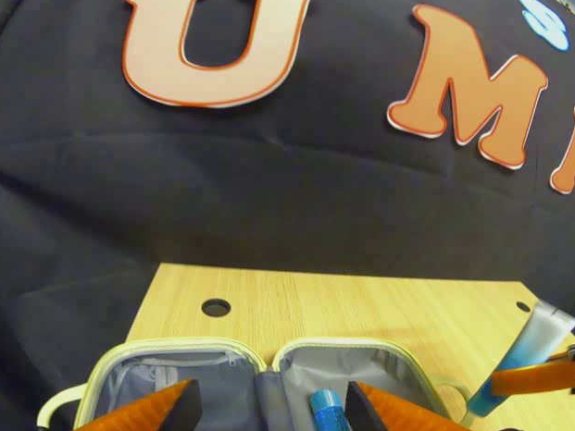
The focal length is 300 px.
Tell me the distance from the viewpoint to the bottle @ <332, 430>. Report lengths in millimeters.
Answer:
Somewhere near 279 mm.
depth check: point <243, 391> vs point <340, 251>, which is farther
Answer:
The more distant is point <340, 251>.
What's the z-distance of point <351, 158> from the camera? Report lengths in millimeters.
Answer:
Roughly 511 mm.
Tell me the distance between the camera and point <72, 350>. Report lengths in millimeters.
Answer:
Depth: 538 mm.
Please determine how far apart the bottle @ <332, 430> and point <363, 198> are. Report lengths in millimeters.
Answer:
Somewhere around 454 mm.
